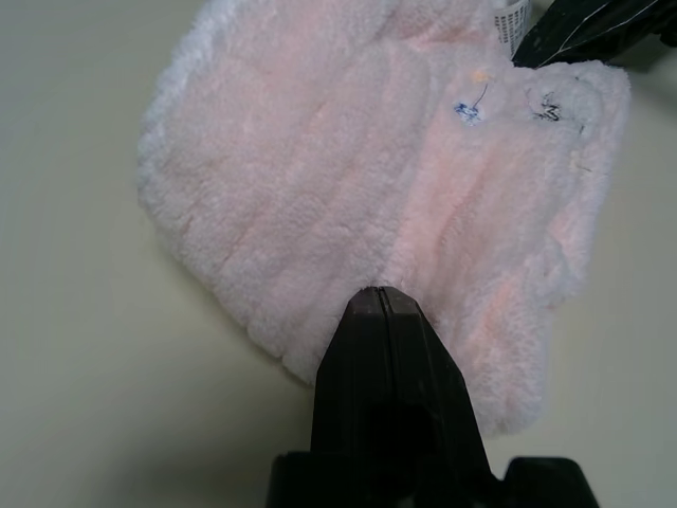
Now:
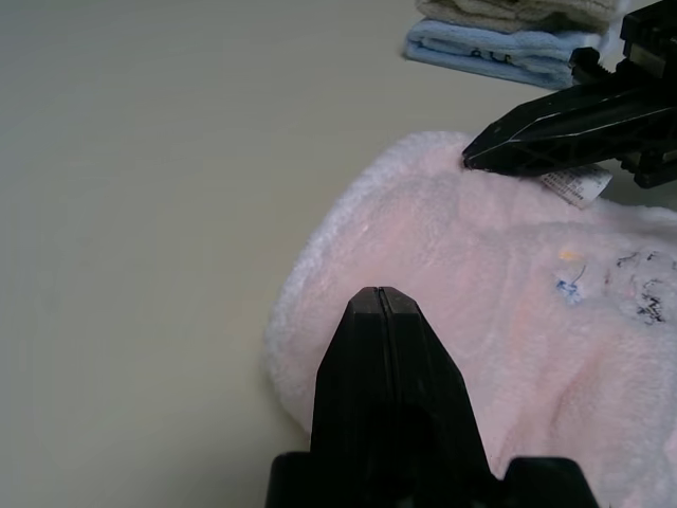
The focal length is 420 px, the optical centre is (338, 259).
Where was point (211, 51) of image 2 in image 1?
out of view
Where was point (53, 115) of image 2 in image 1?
out of view
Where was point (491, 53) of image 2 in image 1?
out of view
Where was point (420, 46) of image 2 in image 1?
out of view
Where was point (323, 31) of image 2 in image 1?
out of view
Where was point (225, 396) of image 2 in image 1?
[105, 266]
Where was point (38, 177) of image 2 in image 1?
out of view
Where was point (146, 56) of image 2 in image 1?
out of view
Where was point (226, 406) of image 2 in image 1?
[106, 277]
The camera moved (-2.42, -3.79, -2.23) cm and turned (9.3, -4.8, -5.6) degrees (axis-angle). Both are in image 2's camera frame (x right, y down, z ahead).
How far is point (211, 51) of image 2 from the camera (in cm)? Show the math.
Same point in image 1: out of view, so can't triangulate
Depth by eye ~ 43.3 cm
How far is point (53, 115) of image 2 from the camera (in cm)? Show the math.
Same point in image 1: out of view, so can't triangulate
Depth by eye ~ 35.6 cm
